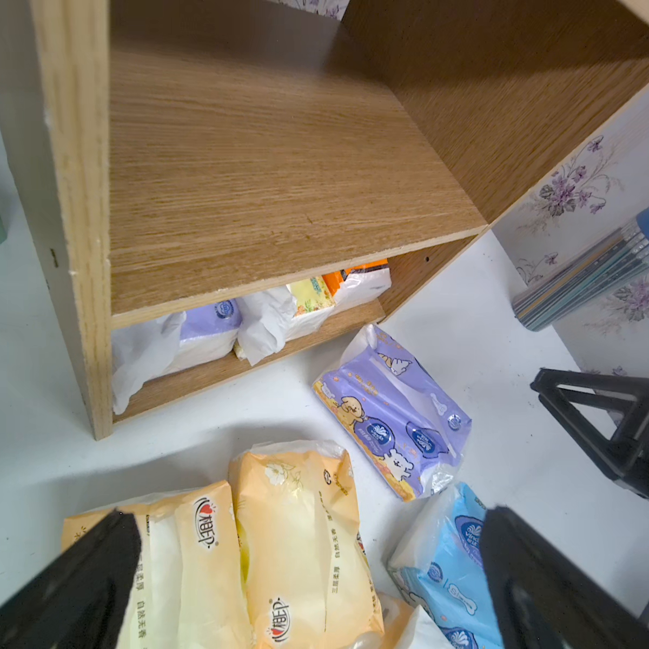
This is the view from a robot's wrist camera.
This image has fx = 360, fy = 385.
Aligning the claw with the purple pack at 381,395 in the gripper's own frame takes 0.064 metres right and 0.122 metres down.
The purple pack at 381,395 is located 0.250 metres from the end effector's fingertips.
